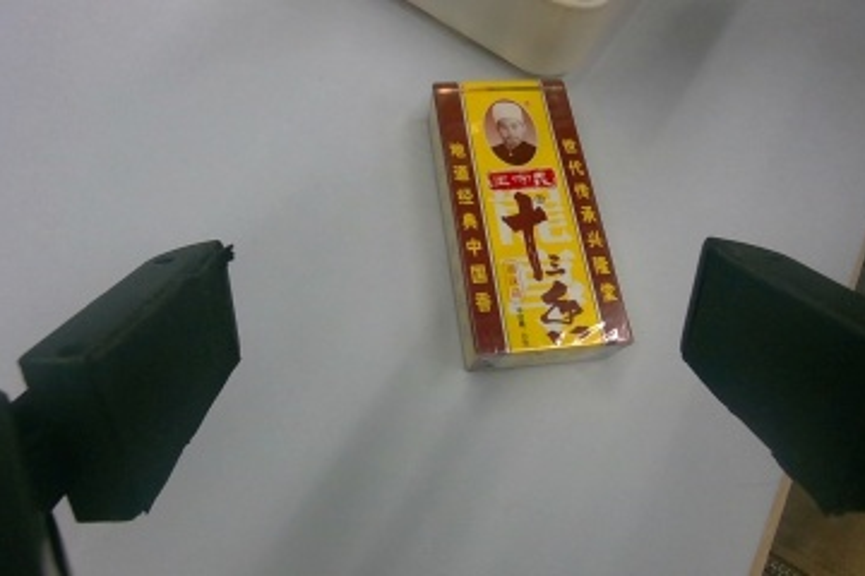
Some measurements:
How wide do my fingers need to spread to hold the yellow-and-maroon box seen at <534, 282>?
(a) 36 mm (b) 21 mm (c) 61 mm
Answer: c
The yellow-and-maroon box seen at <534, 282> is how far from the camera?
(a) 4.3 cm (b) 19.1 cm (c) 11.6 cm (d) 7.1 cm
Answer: b
